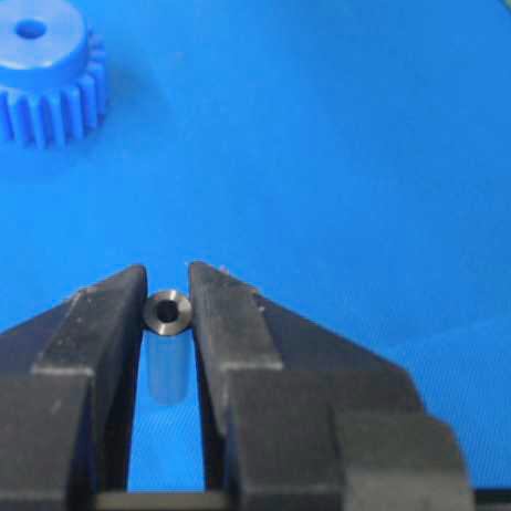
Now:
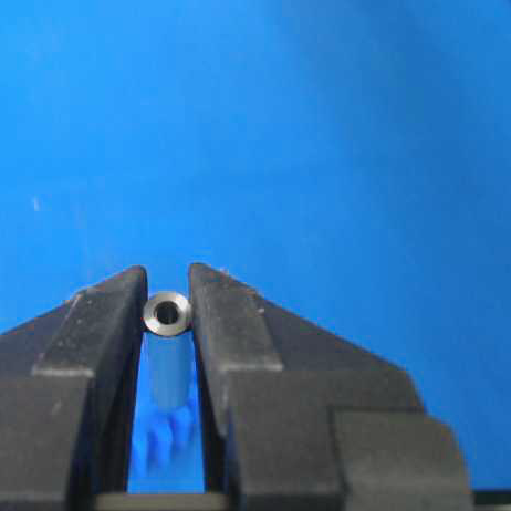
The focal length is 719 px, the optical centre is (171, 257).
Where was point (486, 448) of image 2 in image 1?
[325, 123]
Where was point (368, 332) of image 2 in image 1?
[237, 58]
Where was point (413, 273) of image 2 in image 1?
[273, 22]
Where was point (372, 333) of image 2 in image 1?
[239, 59]
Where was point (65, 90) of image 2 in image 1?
out of view
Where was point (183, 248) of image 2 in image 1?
[90, 13]
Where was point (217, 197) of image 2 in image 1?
out of view
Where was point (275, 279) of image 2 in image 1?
[164, 29]
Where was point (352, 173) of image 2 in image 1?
out of view
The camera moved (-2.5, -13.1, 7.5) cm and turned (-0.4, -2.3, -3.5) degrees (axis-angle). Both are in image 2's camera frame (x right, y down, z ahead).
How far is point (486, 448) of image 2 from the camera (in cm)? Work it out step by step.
Same point in image 1: (325, 123)
Lens distortion: small
Corrected for the turn = (325, 123) rotated by (0.4, 2.3, 3.5) degrees = (364, 127)
Parallax in y = 127 - 448 = -321 px
Pixels from centre = 127 - 257 = -130 px
Depth = (focal length * move down - pixels from centre * move ahead) / parallax = (719 * (-13.1) - (-130) * 7.5) / (-321) = (-9418.9 - (-975)) / (-321) = -8443.9 / (-321) = 26.3 cm
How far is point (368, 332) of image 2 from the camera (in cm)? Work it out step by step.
Same point in image 1: (237, 58)
Lens distortion: small
Corrected for the turn = (237, 58) rotated by (0.4, 2.3, 3.5) degrees = (279, 57)
Parallax in y = 57 - 332 = -275 px
Pixels from centre = 57 - 257 = -200 px
Depth = (focal length * move down - pixels from centre * move ahead) / parallax = (719 * (-13.1) - (-200) * 7.5) / (-275) = (-9418.9 - (-1500)) / (-275) = -7918.9 / (-275) = 28.8 cm
